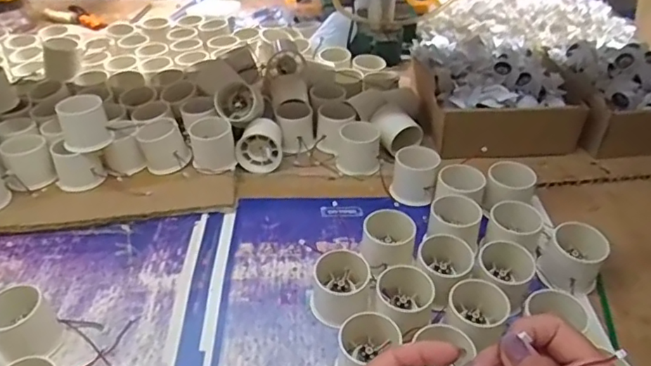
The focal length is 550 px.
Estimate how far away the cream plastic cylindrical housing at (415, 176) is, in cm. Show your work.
Opposite edges: (420, 145), (406, 205)
Actual size ≈ 7.2 cm
Apparent size = √((420 - 406)² + (205 - 145)²) = 62 px
Depth = focal length · actual size / apparent size = 550 · 7.2 / 62 = 63.9 cm
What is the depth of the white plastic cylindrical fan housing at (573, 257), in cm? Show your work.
Opposite edges: (589, 224), (558, 288)
Actual size ≈ 6.8 cm
Apparent size = √((589 - 558)² + (288 - 224)²) = 71 px
Depth = focal length · actual size / apparent size = 550 · 6.8 / 71 = 52.7 cm
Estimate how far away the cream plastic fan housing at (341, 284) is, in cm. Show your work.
Opposite edges: (339, 249), (338, 327)
Actual size ≈ 7.4 cm
Apparent size = √((339 - 338)² + (327 - 249)²) = 78 px
Depth = focal length · actual size / apparent size = 550 · 7.4 / 78 = 52.2 cm
